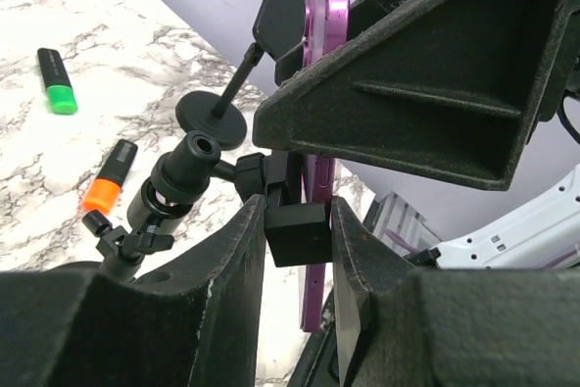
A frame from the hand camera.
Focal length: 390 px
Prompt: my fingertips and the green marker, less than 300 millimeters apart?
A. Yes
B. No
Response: B

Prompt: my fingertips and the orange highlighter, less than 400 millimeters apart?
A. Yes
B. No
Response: A

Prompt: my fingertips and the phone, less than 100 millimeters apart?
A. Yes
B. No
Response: A

